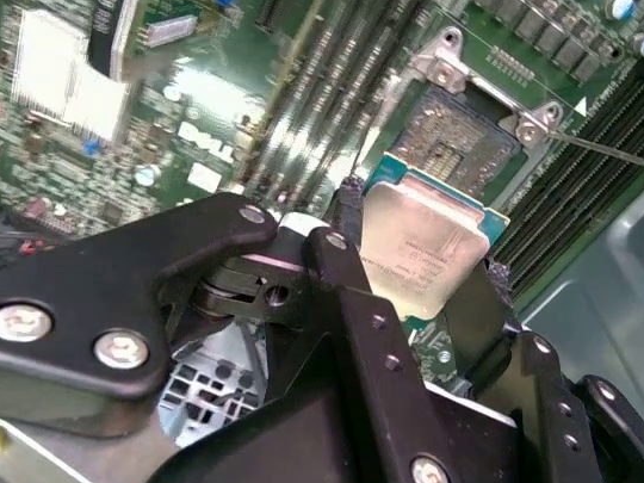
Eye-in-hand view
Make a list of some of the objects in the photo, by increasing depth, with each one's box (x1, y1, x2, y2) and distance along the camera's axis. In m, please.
1. metal CPU socket: [360, 173, 490, 321]; 0.145 m
2. silver heatsink: [12, 10, 129, 142]; 0.203 m

